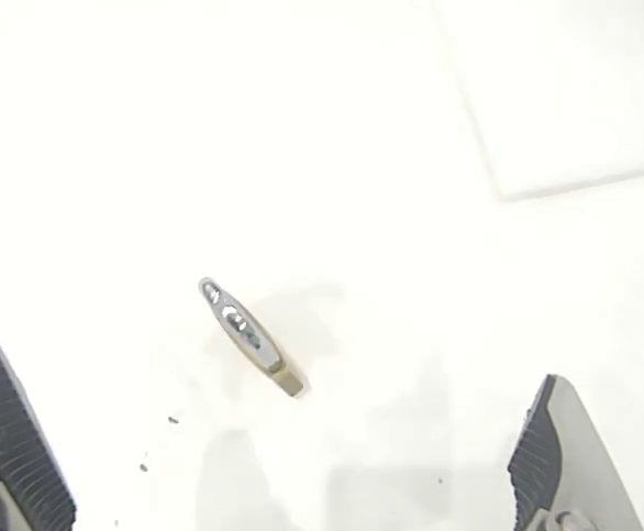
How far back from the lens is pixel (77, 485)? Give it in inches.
Somewhere near 8 in.
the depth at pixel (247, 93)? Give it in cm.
Its depth is about 27 cm.
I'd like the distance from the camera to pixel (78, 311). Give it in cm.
24 cm or so.
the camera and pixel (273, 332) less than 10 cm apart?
nope
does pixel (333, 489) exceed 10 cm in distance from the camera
yep
